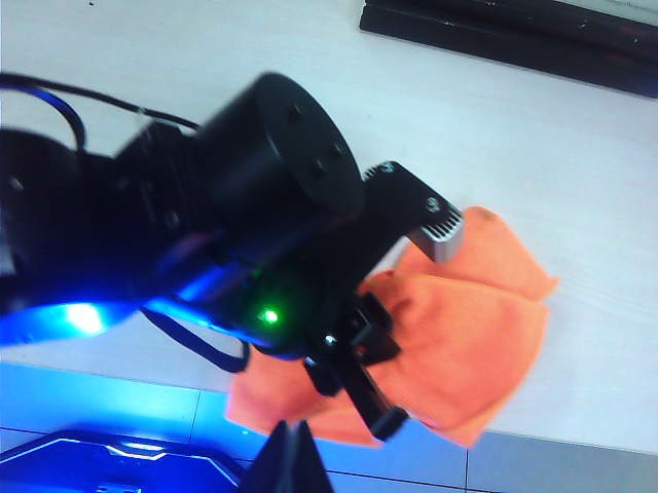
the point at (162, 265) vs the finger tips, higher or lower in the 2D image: higher
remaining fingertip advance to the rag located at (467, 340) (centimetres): 17.1
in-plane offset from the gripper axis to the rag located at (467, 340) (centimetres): 9.3 to the right; 13.4 down
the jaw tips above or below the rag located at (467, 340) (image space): below
